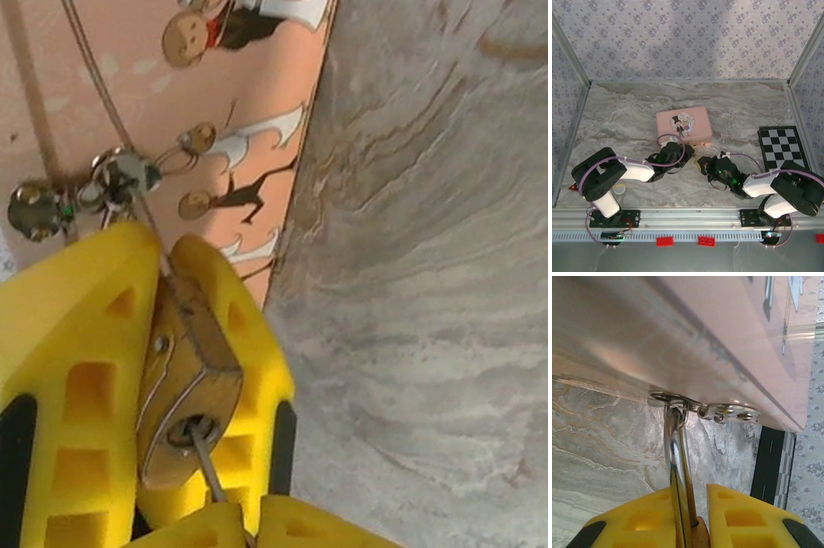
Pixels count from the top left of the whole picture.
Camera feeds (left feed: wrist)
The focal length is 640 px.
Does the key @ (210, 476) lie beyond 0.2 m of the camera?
no
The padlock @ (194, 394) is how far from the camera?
0.101 m
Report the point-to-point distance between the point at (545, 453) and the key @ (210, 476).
0.069 m
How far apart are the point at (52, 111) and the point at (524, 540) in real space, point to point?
0.141 m
